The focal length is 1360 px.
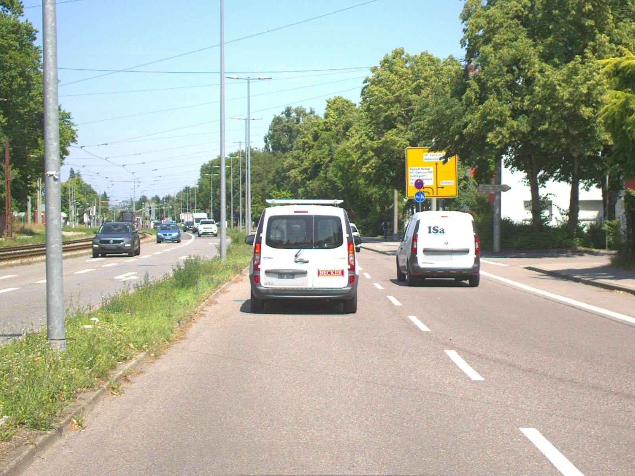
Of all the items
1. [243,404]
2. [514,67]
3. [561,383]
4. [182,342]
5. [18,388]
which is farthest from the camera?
[514,67]

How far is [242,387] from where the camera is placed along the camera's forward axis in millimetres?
12540

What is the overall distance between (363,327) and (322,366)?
511 cm

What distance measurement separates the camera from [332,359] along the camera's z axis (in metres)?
15.1

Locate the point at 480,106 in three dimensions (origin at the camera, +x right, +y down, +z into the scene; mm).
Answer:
(7184, -5788, 60000)

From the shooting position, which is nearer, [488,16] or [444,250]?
[444,250]

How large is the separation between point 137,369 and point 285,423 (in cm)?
309

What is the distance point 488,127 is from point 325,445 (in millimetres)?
50509

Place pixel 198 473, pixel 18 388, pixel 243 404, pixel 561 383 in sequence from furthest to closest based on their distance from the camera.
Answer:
pixel 561 383 > pixel 243 404 > pixel 18 388 > pixel 198 473

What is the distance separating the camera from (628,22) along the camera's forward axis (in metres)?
62.2

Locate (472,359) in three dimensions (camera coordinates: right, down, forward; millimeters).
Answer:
(1720, 1342, 15112)

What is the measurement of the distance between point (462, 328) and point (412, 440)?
10.1 meters

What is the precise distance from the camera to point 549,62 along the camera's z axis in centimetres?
5852

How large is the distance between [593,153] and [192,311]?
132 ft

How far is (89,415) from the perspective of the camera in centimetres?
1020

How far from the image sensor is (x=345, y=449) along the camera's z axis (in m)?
9.17

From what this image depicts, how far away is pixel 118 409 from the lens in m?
11.1

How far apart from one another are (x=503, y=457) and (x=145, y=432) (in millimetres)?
2647

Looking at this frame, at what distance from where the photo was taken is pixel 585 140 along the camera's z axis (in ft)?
189

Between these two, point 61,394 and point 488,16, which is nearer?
point 61,394

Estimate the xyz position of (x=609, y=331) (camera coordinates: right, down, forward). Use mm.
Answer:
(4203, 1326, 19534)

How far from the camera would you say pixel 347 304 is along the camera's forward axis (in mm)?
21896
